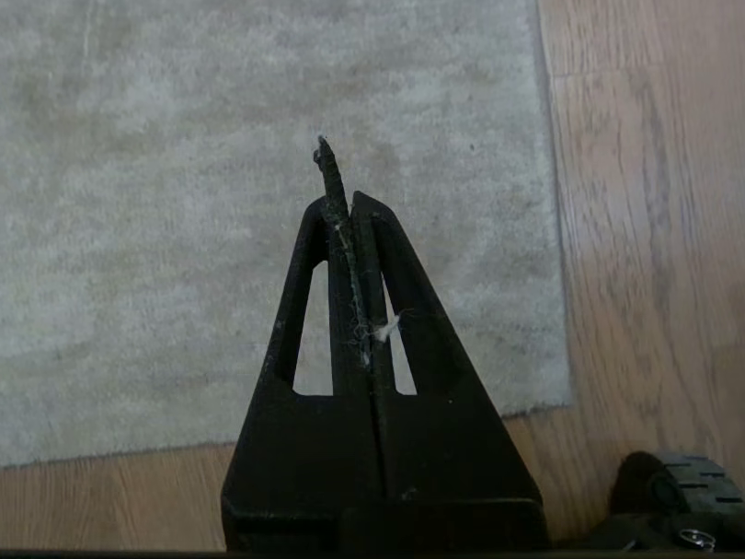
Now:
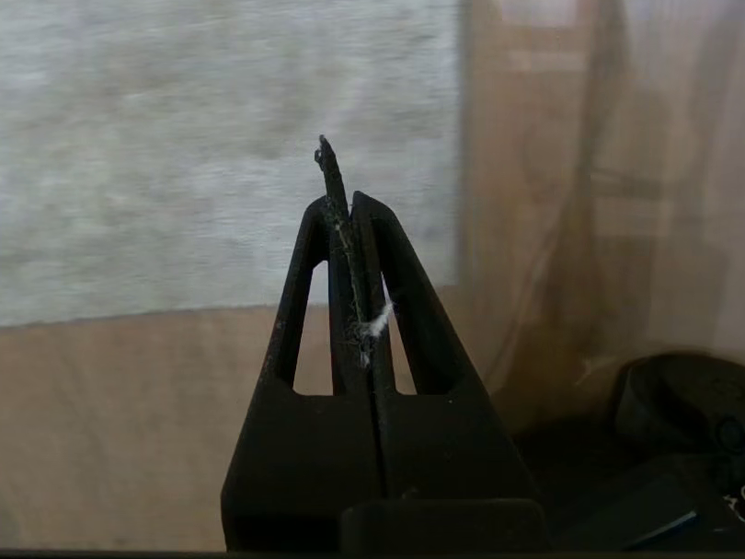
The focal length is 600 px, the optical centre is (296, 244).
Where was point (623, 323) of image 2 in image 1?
[721, 442]
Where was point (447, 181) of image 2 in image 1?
[557, 311]
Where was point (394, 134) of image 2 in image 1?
[514, 274]
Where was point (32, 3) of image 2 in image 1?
[251, 180]
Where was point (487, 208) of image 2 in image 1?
[589, 336]
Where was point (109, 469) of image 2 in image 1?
out of view
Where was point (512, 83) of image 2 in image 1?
[596, 238]
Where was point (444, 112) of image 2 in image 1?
[550, 257]
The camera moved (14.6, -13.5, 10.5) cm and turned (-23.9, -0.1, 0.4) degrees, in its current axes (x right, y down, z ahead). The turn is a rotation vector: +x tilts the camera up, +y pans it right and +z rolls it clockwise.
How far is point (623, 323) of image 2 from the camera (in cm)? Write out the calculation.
Match in image 1: (721, 442)
Lens distortion: small
Corrected for the turn = (721, 442) rotated by (23.9, 0.1, -0.4) degrees = (704, 182)
Disparity in y = 182 - 323 = -141 px
Pixels from centre = 182 - 244 = -62 px
Depth = (focal length * move down - pixels from centre * move ahead) / disparity = (600 * (-13.5) - (-62) * 10.5) / (-141) = (-8100 - (-651)) / (-141) = -7449 / (-141) = 52.8 cm
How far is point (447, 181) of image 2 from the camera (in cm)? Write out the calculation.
Match in image 1: (557, 311)
Lens distortion: small
Corrected for the turn = (557, 311) rotated by (23.9, 0.1, -0.4) degrees = (569, 52)
Disparity in y = 52 - 181 = -129 px
Pixels from centre = 52 - 244 = -192 px
Depth = (focal length * move down - pixels from centre * move ahead) / disparity = (600 * (-13.5) - (-192) * 10.5) / (-129) = (-8100 - (-2016)) / (-129) = -6084 / (-129) = 47.2 cm
